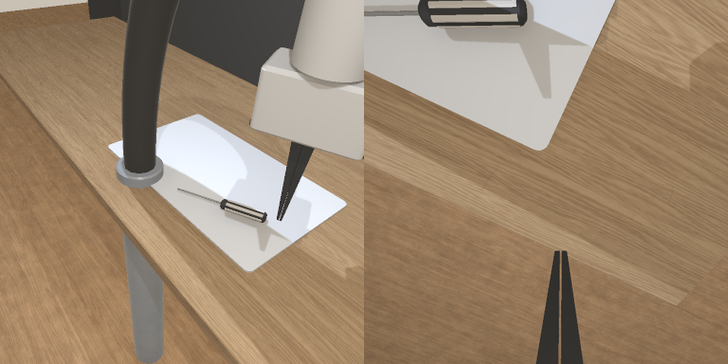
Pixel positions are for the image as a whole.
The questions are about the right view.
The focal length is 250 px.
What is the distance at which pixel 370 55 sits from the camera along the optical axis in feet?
0.74

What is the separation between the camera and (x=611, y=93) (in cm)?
21.8

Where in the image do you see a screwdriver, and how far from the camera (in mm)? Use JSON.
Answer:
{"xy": [458, 13], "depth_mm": 190}

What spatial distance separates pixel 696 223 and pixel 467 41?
10.85 inches

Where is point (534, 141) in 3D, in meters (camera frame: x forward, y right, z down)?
(0.238, -0.010, -0.038)

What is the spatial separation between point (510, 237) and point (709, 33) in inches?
40.03

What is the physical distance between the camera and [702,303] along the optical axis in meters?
1.14

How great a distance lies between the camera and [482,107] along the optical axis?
9.13 inches

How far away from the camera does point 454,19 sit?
192 millimetres

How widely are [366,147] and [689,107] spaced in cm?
30.6

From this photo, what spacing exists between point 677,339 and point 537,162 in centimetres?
145.0

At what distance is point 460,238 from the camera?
1.13 meters

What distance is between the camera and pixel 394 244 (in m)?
1.18

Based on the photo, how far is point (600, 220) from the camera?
266 millimetres

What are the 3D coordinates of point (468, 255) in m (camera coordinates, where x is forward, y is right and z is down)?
(1.159, -0.339, 0.326)
